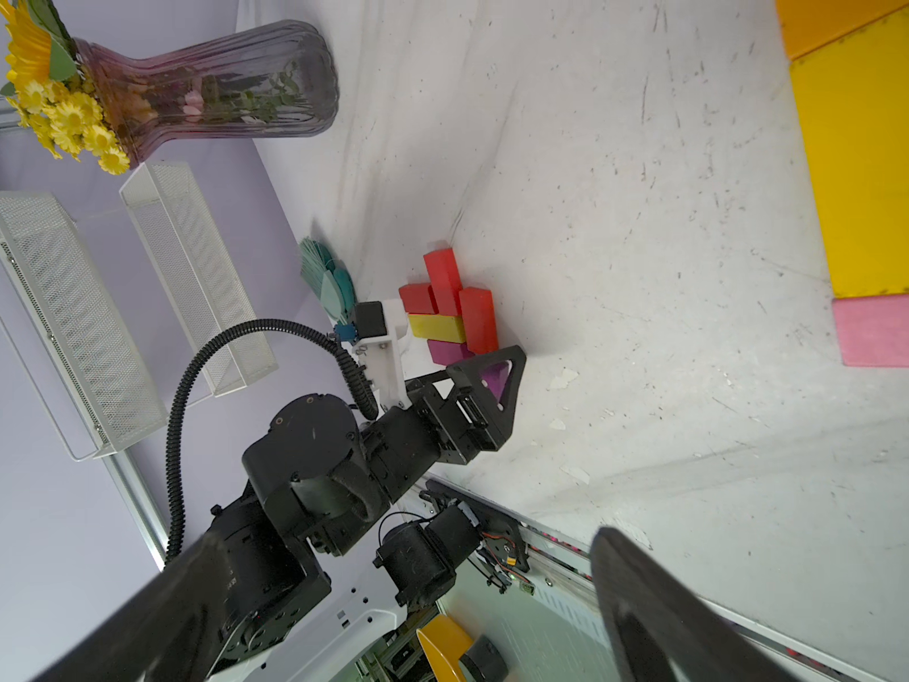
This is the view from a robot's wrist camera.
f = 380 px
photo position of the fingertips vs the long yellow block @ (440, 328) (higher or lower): Lower.
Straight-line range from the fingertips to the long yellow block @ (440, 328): 0.322 m.
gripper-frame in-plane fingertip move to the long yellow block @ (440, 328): 0.035 m right, then 0.090 m down.
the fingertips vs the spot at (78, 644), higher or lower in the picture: Higher.
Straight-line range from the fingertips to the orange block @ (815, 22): 0.216 m.
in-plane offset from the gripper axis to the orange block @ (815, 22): 0.145 m right, then 0.120 m up.
